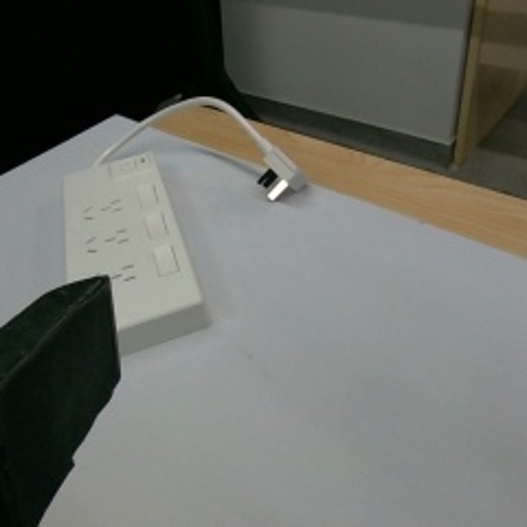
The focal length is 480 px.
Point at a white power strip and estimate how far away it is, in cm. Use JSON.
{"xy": [126, 244], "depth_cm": 34.9}
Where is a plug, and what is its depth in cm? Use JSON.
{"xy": [284, 176], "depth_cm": 39.1}
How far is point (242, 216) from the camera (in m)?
0.401
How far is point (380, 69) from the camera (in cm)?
142.9
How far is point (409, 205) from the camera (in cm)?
42.0
